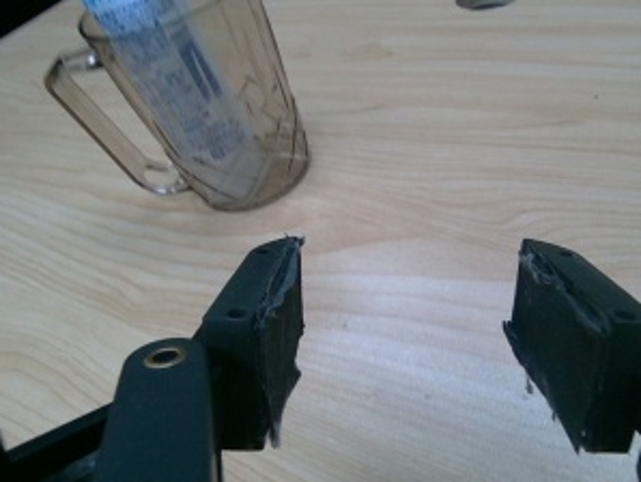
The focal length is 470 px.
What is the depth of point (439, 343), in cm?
18.0
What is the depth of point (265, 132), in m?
0.226
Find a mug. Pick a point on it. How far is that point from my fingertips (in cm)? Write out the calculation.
Where the fingertips would meet: at (408, 285), depth: about 11.2 cm
Mug: at (186, 57), depth: about 18.3 cm
Ahead = object depth - fingertip depth = 18.3 - 11.2 = 7.1 cm
Right of the fingertips: about -8.2 cm
Down from the fingertips: about -8.6 cm
Straight-line distance = sqrt(ahead^2 + right^2 + down^2) = sqrt(7.1^2 + (-8.2)^2 + (-8.6)^2) = 13.8 cm
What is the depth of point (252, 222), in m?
0.245
